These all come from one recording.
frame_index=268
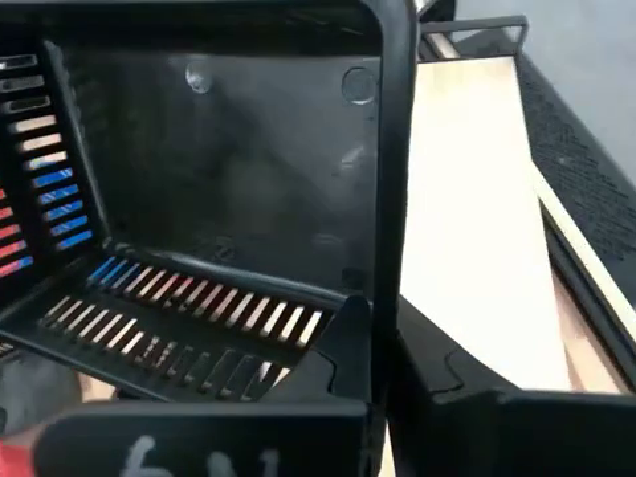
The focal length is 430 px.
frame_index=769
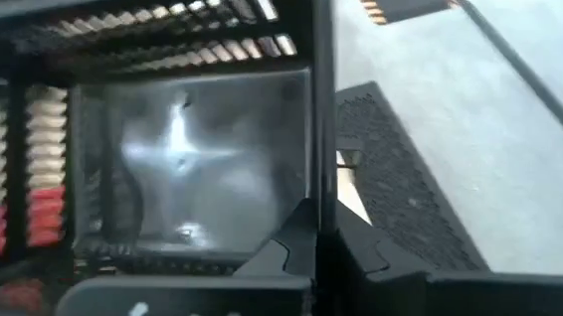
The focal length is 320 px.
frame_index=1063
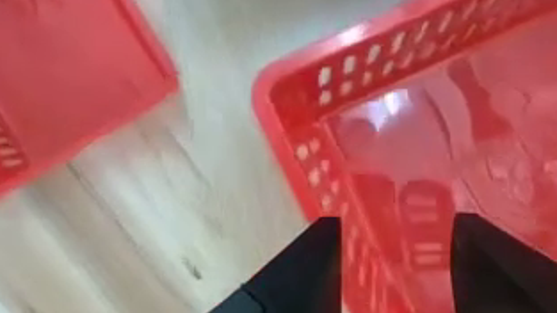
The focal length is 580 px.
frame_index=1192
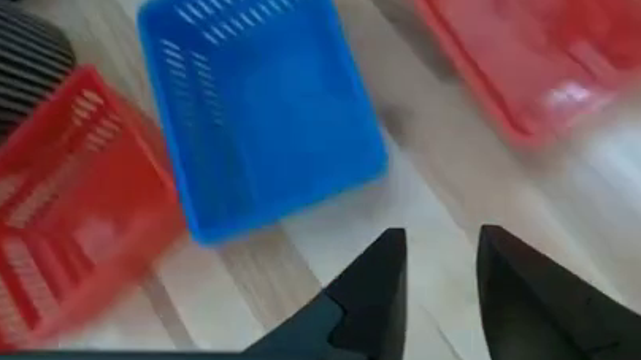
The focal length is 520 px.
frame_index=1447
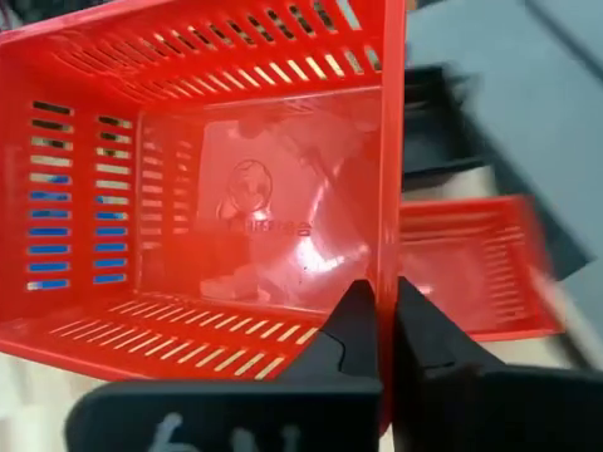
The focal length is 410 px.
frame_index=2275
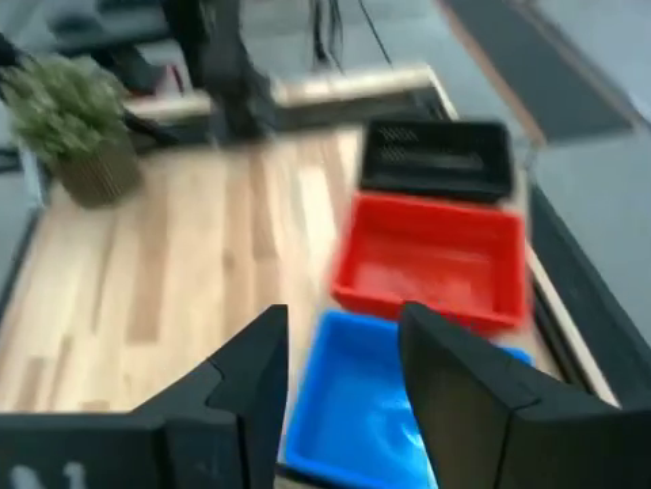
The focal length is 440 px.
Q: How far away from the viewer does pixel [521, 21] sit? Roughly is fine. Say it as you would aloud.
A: Two hundred fifty-seven centimetres
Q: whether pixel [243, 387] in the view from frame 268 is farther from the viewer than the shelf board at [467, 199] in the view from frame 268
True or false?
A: False
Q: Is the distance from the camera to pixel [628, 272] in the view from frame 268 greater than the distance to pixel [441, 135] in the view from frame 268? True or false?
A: True
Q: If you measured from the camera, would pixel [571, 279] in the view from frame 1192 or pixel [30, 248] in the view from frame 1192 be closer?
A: Pixel [571, 279] in the view from frame 1192
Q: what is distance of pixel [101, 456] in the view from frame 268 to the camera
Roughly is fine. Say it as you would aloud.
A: Three centimetres
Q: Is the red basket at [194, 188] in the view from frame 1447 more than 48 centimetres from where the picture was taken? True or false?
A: False
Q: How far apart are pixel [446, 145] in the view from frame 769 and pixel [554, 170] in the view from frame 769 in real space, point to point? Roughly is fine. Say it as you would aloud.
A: Forty-four centimetres
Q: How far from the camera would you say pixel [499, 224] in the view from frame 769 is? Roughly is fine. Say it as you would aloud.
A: One hundred twenty centimetres
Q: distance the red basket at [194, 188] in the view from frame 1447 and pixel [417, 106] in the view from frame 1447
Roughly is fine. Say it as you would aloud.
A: Twenty-nine centimetres
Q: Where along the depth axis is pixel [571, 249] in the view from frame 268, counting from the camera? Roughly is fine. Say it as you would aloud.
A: Forty-three centimetres
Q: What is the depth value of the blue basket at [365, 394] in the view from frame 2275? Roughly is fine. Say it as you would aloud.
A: Thirty-six centimetres
